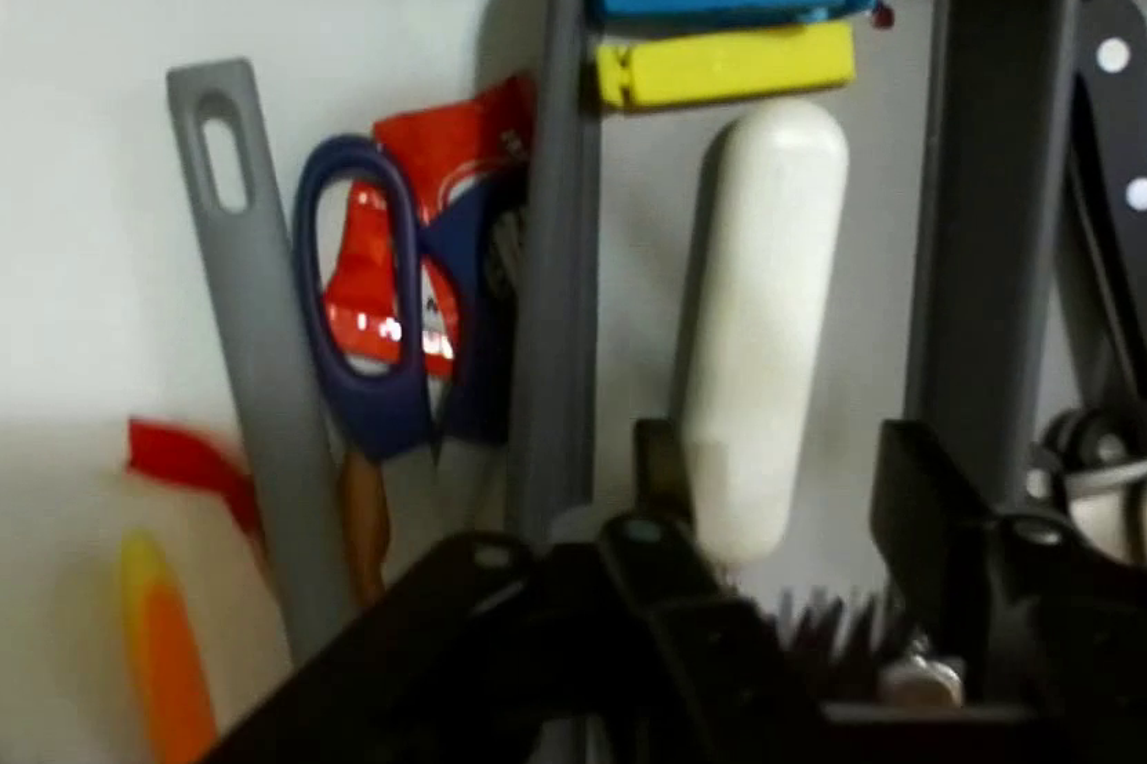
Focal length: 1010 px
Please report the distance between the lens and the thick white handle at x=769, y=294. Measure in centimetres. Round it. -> ~24 centimetres
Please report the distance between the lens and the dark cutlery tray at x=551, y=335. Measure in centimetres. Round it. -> ~22 centimetres
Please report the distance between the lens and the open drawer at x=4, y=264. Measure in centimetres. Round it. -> ~25 centimetres
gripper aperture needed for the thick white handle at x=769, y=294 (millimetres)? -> ~29 millimetres
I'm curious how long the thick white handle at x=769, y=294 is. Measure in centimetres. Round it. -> ~11 centimetres
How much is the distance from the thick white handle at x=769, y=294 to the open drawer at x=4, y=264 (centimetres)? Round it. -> ~19 centimetres
